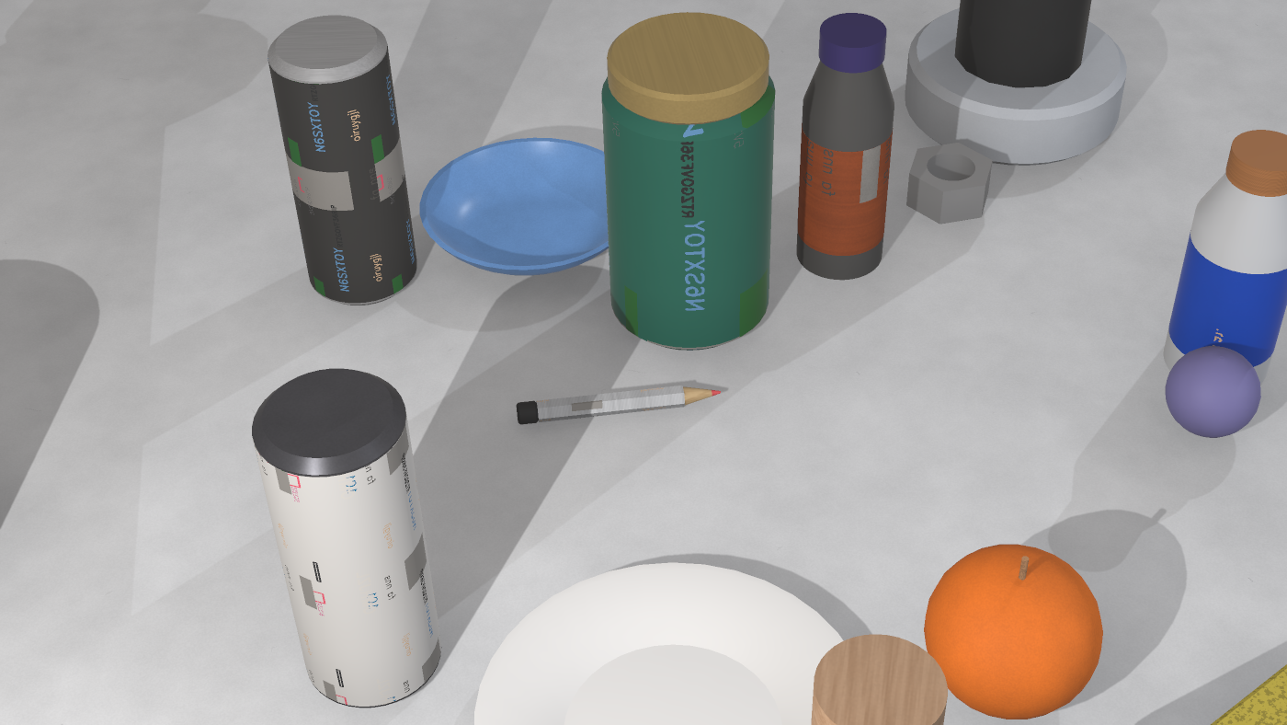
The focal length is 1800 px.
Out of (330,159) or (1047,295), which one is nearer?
(330,159)

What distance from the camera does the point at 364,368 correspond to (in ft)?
2.74

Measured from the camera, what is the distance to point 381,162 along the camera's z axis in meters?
0.82

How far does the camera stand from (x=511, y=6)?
107.5 centimetres

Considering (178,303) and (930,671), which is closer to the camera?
(930,671)

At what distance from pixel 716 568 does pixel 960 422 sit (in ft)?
0.49

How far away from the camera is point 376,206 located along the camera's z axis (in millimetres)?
831

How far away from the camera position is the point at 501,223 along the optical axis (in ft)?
2.98

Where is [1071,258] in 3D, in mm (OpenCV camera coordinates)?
(211, -51, 884)

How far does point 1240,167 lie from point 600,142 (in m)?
0.35

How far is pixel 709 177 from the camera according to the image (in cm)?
76.7

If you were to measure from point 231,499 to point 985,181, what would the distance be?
39.9 cm

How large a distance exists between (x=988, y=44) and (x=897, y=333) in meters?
0.18

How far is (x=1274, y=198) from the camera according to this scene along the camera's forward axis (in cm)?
74.8

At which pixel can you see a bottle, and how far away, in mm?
(1236,258), 760 mm

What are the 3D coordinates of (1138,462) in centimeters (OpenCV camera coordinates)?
(21.5, 4.3, 77.9)

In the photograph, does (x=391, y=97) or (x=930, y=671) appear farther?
(x=391, y=97)

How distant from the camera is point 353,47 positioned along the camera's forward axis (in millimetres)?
793
